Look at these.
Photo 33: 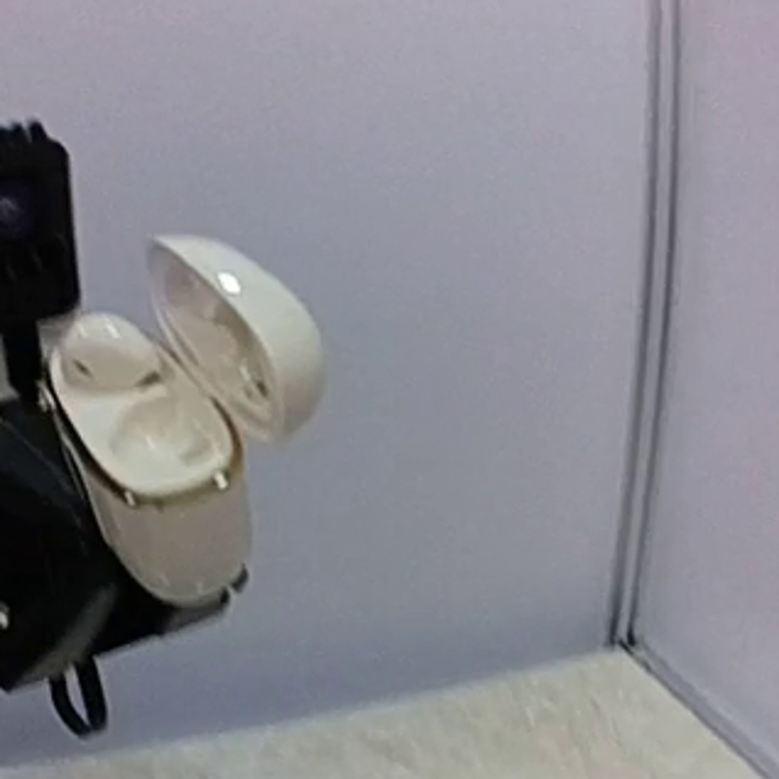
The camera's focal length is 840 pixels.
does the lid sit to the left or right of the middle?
Left.

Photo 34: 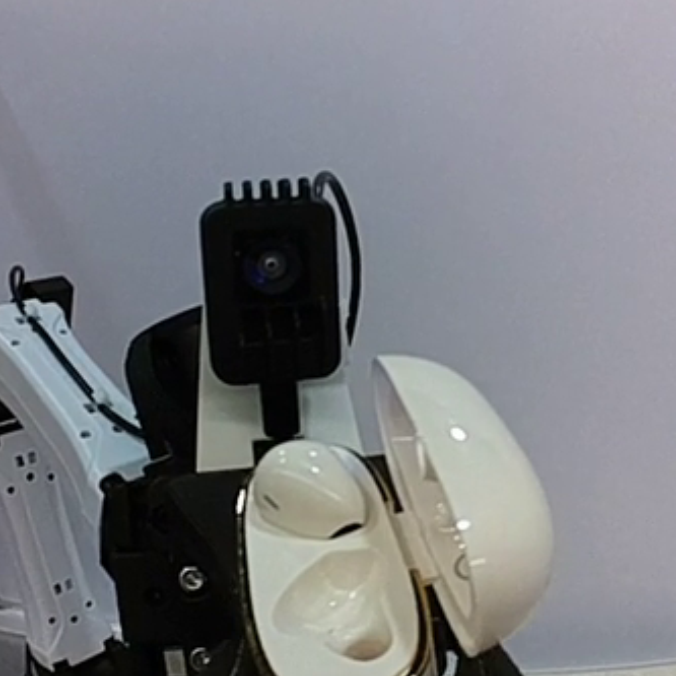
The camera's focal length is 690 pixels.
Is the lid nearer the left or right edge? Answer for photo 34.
Right.

